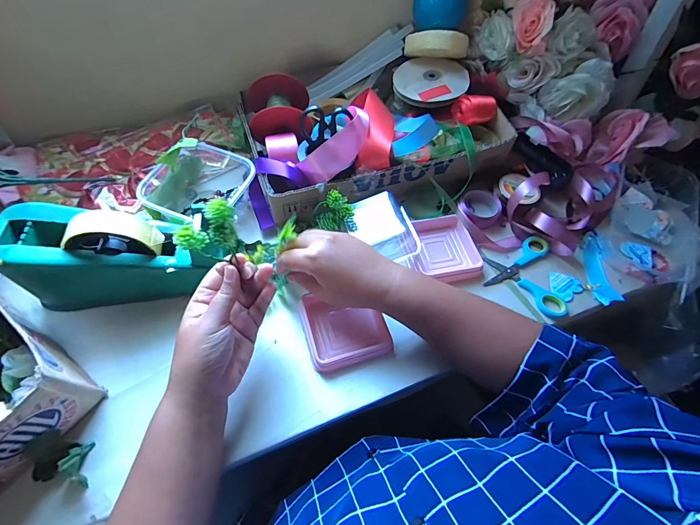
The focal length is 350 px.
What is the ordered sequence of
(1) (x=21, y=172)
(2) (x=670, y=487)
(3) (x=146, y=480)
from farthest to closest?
(1) (x=21, y=172) > (3) (x=146, y=480) > (2) (x=670, y=487)

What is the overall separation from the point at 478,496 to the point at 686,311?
419mm

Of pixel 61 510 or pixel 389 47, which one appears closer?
pixel 61 510

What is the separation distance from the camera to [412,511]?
0.268m

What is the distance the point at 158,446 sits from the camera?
280mm

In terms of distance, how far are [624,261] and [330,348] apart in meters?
0.410

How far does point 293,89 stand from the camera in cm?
51.6

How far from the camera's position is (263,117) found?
19.02 inches

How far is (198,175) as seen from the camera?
508 mm

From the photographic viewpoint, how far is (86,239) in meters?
0.354

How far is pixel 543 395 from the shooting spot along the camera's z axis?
331mm

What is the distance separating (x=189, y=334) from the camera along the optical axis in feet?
0.982

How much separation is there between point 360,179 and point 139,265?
27.3 cm

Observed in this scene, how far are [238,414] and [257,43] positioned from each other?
52.2 cm

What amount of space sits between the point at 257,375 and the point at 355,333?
117 mm

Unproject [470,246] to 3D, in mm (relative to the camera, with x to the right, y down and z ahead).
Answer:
(161, -22, 460)

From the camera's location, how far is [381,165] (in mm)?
448

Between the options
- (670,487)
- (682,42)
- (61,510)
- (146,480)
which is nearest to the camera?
(670,487)

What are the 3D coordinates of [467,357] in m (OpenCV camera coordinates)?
(0.121, 0.098, 0.356)

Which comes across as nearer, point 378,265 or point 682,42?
point 378,265

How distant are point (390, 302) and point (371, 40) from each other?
0.465 m

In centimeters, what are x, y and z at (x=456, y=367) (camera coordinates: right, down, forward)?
(11.3, 11.1, 36.7)

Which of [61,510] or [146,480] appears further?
[61,510]
